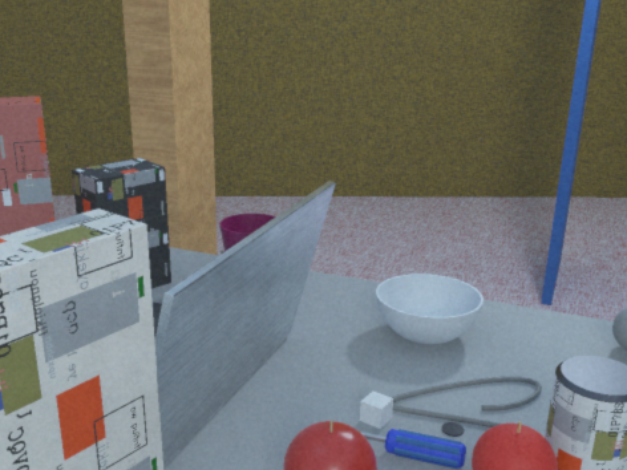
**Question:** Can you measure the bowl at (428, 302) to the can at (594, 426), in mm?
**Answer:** 380

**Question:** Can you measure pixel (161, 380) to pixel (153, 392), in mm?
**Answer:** 31

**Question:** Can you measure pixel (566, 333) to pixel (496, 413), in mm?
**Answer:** 228

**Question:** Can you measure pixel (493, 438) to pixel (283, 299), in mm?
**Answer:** 289

